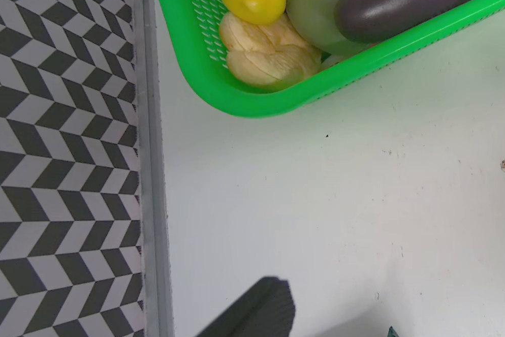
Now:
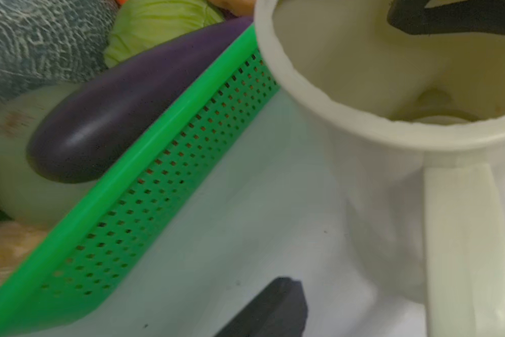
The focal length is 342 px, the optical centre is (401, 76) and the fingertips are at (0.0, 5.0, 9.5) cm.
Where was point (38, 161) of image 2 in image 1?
[339, 17]
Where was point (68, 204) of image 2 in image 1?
[339, 49]
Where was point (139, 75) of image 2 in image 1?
out of view
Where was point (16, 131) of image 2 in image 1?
out of view
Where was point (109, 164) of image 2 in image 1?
[378, 41]
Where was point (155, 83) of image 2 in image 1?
out of view
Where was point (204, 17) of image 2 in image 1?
out of view
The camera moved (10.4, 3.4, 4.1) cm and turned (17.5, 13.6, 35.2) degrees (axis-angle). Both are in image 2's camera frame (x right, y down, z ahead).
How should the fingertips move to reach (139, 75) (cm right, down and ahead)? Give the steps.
In image 1: out of view, so can't triangulate
Depth by eye ≈ 22.3 cm
Right of the camera = (x − centre x) × depth / focal length = (139 − 401) × 22.3 / 342 = -17.1 cm
Down from the camera = (y − centre y) × depth / focal length = (75 − 76) × 22.3 / 342 = -0.1 cm
From the fingertips = (right, down, depth) − fingertips = (-17.1, -0.1, 22.3) − (0.0, 5.0, 9.5) = (-17.1, -5.1, 12.8) cm
Is that point where the fingertips would close? no
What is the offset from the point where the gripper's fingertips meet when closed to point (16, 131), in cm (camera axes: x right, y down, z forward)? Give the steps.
In image 1: out of view, so can't triangulate
Depth by eye ≈ 21.1 cm
Right of the camera ≈ -24.0 cm
Down from the camera ≈ 3.2 cm
From the fingertips = (right, down, depth) − fingertips = (-24.0, 3.2, 21.1) − (0.0, 5.0, 9.5) = (-24.0, -1.8, 11.6) cm
Is that point where the fingertips would close? no
